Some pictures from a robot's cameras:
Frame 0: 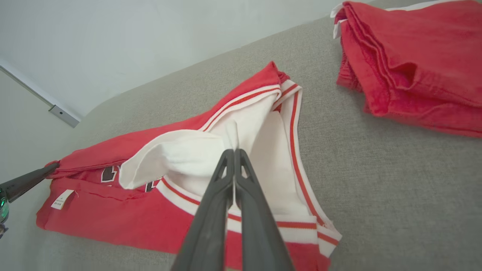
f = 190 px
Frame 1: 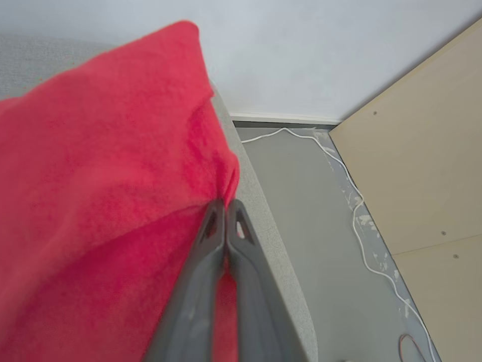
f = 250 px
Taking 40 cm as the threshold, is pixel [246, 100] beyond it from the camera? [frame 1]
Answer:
Yes.
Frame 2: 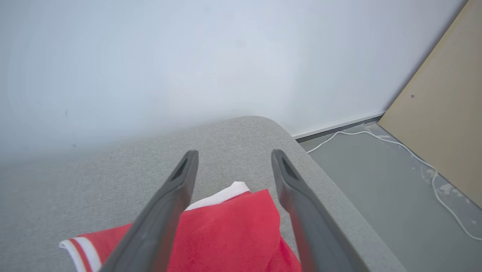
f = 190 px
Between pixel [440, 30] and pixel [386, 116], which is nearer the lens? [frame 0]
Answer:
Pixel [386, 116].
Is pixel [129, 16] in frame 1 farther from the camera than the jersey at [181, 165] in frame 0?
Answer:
Yes.
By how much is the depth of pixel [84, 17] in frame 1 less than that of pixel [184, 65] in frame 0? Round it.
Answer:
26 cm.
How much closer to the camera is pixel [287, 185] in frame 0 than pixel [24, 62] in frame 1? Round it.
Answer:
10 cm.
